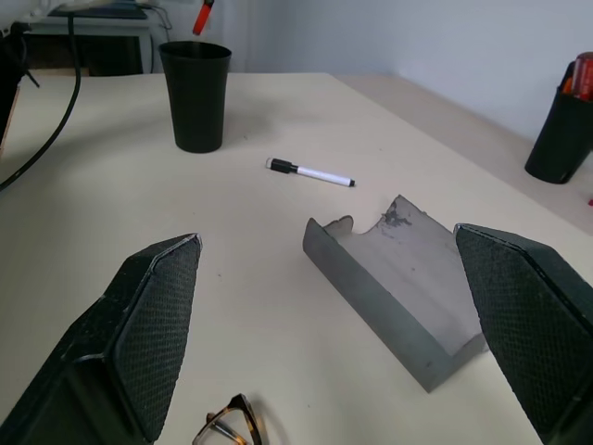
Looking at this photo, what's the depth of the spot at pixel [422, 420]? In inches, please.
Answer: 8.5 inches
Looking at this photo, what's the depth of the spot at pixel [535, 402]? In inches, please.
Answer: 2.7 inches
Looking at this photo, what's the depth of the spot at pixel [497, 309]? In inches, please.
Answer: 3.2 inches
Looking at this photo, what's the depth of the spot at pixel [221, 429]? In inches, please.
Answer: 7.7 inches
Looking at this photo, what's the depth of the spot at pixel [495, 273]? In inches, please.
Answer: 3.3 inches
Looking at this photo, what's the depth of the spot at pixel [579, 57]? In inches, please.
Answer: 17.5 inches
